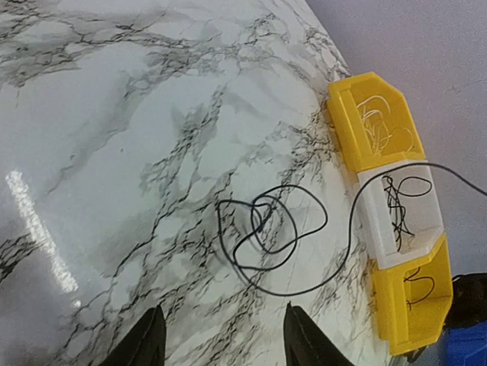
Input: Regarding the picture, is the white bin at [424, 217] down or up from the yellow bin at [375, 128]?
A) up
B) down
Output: B) down
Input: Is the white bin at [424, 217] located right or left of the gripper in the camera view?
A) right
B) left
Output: A) right
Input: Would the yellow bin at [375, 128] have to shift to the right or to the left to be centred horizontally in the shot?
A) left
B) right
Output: A) left
